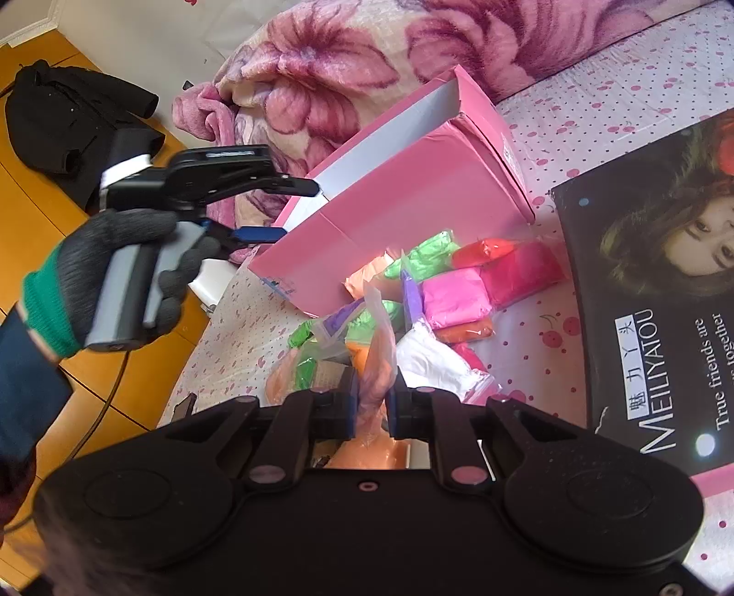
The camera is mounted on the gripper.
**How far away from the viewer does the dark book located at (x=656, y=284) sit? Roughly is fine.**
0.11 m

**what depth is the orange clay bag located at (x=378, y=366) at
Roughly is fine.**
0.12 m

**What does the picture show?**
A gripper reaches toward a pile of colorful plastic packets beside a pink box and a dark printed lid on a patterned sheet, while a gloved hand holds another gripper on the left.

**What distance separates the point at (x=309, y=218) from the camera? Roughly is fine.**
0.29 m

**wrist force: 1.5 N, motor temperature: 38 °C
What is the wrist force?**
1.5 N

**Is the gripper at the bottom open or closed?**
It is nearly closed, with a bit of plastic wrapping between its jaws.

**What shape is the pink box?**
The pink box is rectangular.

